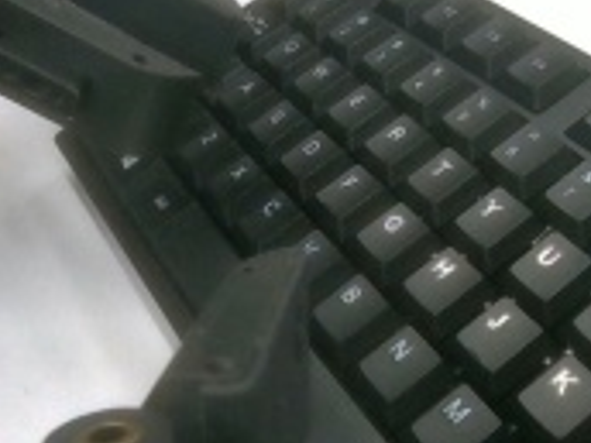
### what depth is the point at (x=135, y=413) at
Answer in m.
Approximately 0.073 metres.

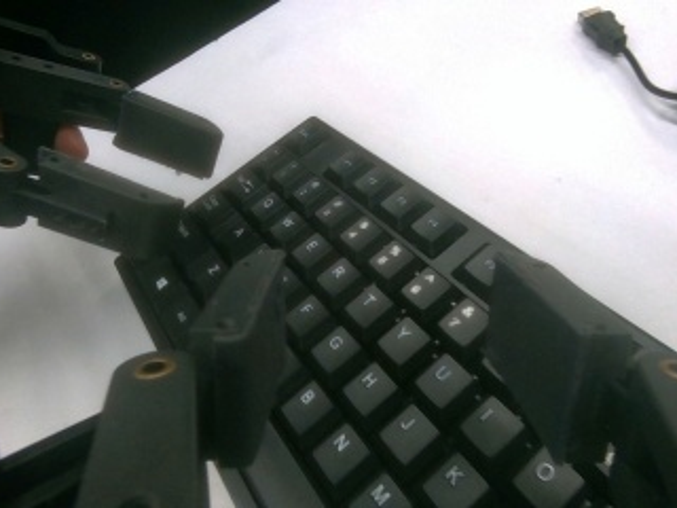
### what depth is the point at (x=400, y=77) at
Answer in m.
Approximately 0.284 metres.

